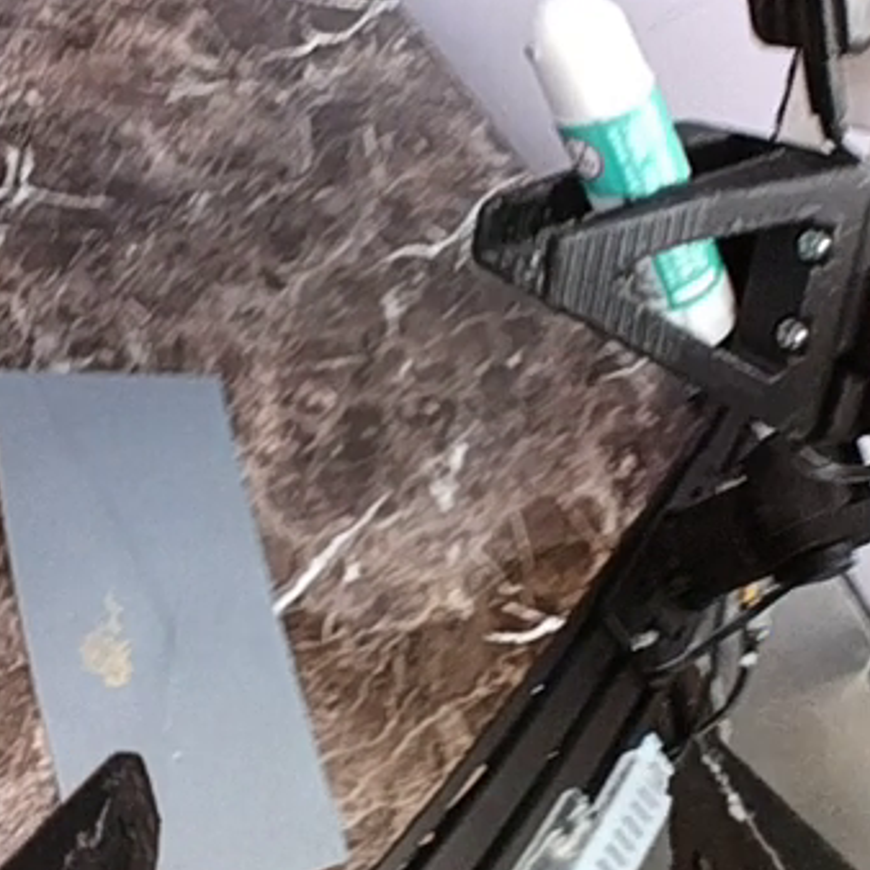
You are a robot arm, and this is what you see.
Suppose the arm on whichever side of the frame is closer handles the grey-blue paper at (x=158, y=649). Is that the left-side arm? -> yes
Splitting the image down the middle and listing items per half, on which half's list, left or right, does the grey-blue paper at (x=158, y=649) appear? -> left
